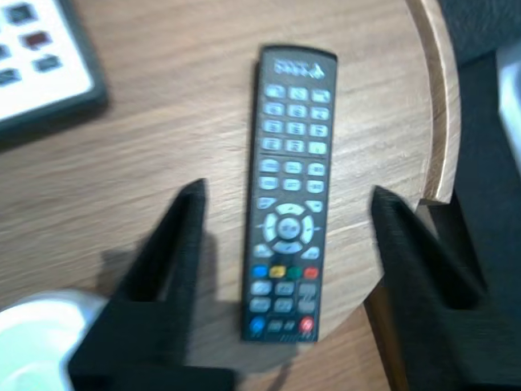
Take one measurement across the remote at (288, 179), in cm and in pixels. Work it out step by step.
True size ~ 20.0 cm
Endpoints: (278, 342), (298, 46)
Size in pixels = sqrt((298 - 278)**2 + (342 - 46)**2) = 297 px
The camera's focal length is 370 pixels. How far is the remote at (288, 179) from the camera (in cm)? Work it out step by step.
Depth = focal length * true size / size in pixels = 370 * 20.0 / 297 = 24.9 cm
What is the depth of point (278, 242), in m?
0.246
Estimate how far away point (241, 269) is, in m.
0.262
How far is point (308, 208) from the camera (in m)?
0.245
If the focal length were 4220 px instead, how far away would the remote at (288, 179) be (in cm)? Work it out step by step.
Depth = focal length * true size / size in pixels = 4220 * 20.0 / 297 = 284.2 cm
